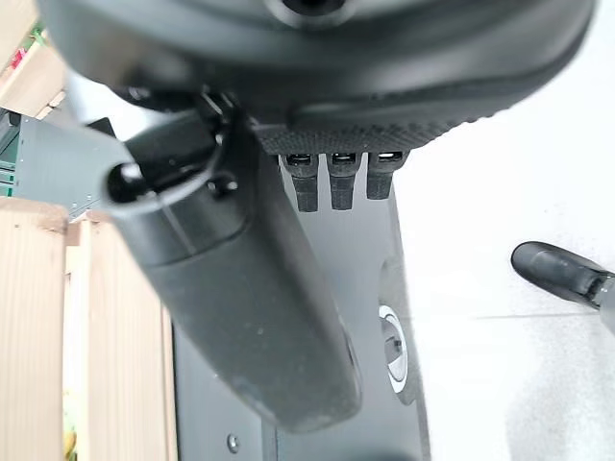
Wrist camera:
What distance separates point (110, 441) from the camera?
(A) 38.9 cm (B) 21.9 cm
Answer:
(B)
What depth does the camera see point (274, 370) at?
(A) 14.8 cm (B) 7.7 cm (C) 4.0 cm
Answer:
(B)
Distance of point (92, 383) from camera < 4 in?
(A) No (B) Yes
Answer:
(A)
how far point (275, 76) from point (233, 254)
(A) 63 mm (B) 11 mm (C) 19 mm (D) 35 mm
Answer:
(D)
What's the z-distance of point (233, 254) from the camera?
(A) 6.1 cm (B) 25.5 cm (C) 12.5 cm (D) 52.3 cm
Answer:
(A)
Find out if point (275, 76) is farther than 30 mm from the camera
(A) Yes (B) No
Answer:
(A)
